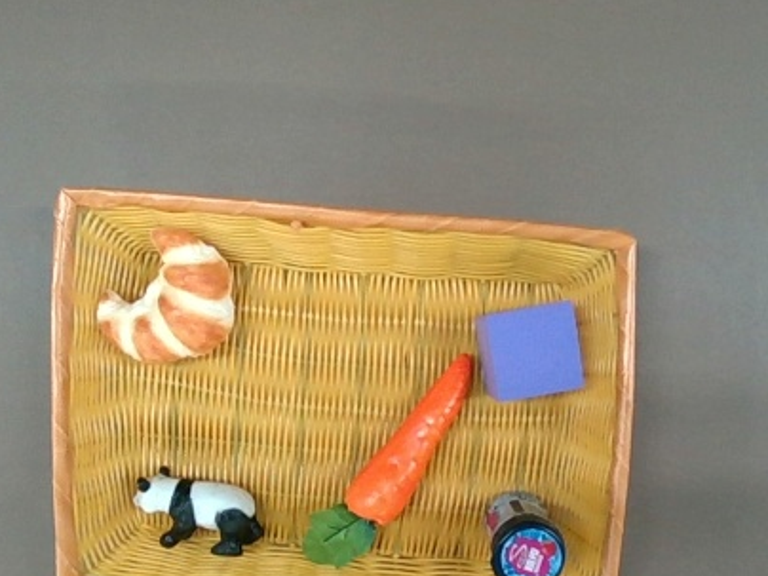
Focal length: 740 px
If objects were handed over in order from the top of the image to the bottom, which of the toy panda at (215, 506) or the purple block at (527, 345) would be handed over last? the toy panda
If this photo is mirrored horizontally, which side of the carrot at (379, 493) will the small jar at (527, 544) be on, left or right? left
To make the carrot at (379, 493)'s bounding box enclose the purple block at (527, 345) as well, do you extend it on the right or left side? right
Sweeping your eyes across the image from left to right, which do you reach first, the small jar at (527, 544) or the croissant at (181, 318)? the croissant
If the toy panda at (215, 506) were nudged slightly to the left in the image, would the gap between it and the purple block at (527, 345) in the photo shrink? no
Measuring sideways from the toy panda at (215, 506), which edge of the frame, right or left, could a ruler reach in the shortest distance? left
